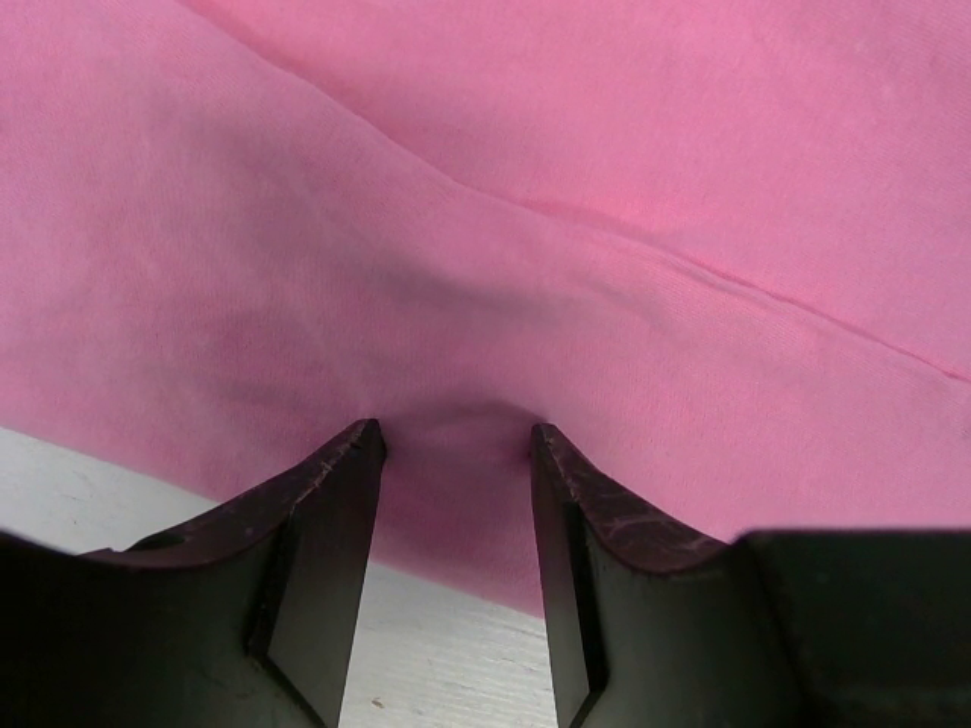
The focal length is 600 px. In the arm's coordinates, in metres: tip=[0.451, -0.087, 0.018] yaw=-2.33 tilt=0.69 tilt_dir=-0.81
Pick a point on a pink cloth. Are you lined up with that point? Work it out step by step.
Pink cloth: at (665, 228)
Spot straight below the gripper: (452, 433)
Error right in the image ≈ 0.051 m
Error up in the image ≈ 0.051 m
Image right, in the arm's axes = (cos(yaw), sin(yaw)) = (cos(-2.33), sin(-2.33)) = (-0.688, -0.725)
Image up, in the arm's axes = (-sin(yaw), cos(yaw)) = (0.725, -0.688)
Move = error right * image right + error up * image up = 0.051 * (-0.688, -0.725) + 0.051 * (0.725, -0.688) = (0.002, -0.072) m
New position = tip + move = (0.451, -0.087) + (0.002, -0.072) = (0.453, -0.159) m
Length of the move = sqrt(0.002^2 + (-0.072)^2) = 0.072 m
Lined up (within 0.02 m)? 0.072 >= 0.02, so no
